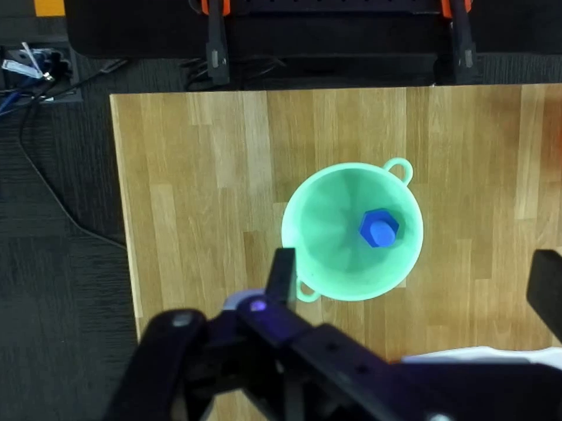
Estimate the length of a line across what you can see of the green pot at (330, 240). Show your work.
Physical size ≈ 15.7 cm
Opposite edges: (281, 239), (422, 224)
Apparent size = √((422 - 281)² + (239 - 224)²) = 142 px
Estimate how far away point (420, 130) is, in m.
0.509
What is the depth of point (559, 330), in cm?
14.1
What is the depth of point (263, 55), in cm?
47.2
